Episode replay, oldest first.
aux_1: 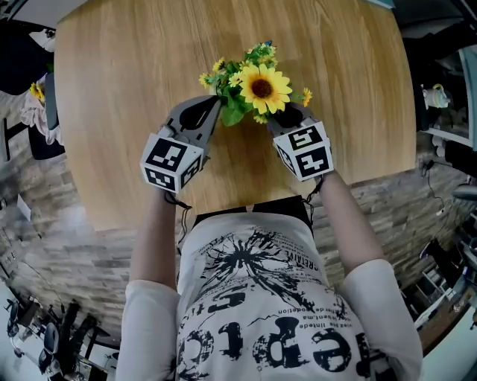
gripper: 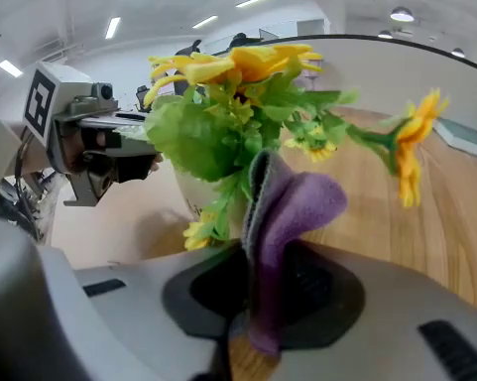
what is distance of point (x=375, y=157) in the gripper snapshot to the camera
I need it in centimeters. Around 19.0 cm
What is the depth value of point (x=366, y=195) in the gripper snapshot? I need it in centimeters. Around 14.9 cm
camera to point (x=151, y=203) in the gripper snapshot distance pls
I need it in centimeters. Around 22.7 cm
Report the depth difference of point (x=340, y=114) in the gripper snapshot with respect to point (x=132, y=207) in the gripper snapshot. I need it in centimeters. Around 11.8 cm
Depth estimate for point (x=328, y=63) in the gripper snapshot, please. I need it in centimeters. Around 32.4 cm
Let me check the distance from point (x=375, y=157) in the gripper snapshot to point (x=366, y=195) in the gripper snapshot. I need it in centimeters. Around 10.7 cm
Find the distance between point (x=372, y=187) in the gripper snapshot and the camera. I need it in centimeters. Around 15.4 cm
